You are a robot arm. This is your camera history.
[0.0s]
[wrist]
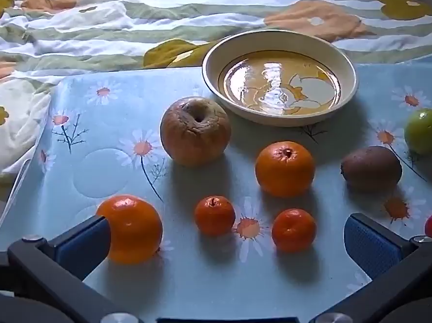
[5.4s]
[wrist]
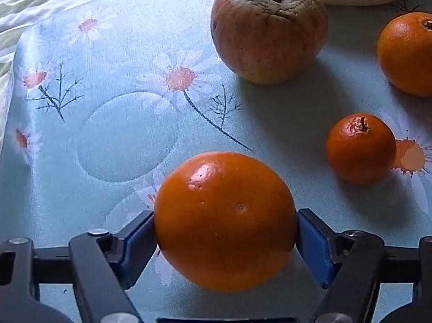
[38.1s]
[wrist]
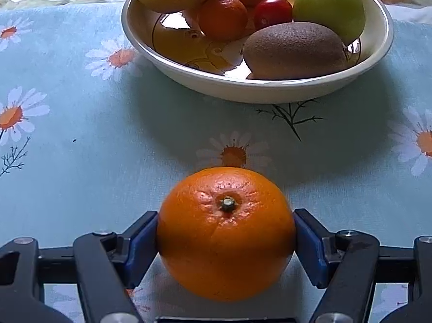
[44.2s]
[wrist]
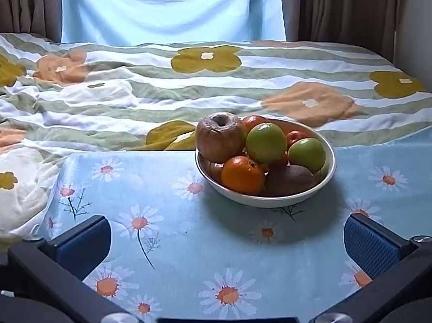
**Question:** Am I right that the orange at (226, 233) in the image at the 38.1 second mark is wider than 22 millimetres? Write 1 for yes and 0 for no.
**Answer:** 1

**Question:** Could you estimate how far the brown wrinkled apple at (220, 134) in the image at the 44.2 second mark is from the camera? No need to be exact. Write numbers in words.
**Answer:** Four hundred seventy-four millimetres

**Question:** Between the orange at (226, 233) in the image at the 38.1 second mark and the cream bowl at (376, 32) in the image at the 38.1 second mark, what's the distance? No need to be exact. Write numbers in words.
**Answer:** One hundred ninety-nine millimetres

